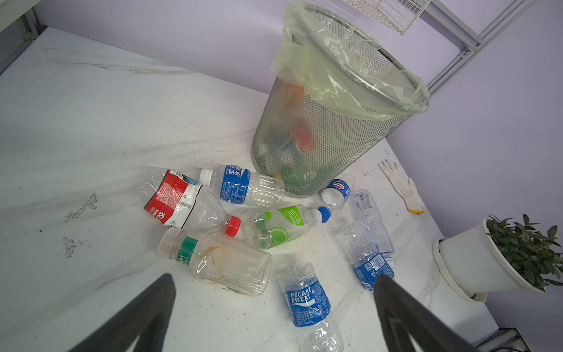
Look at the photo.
<question>Fingertips to the red cap, what's the distance?
(A) 257 mm
(B) 118 mm</question>
<answer>(A)</answer>
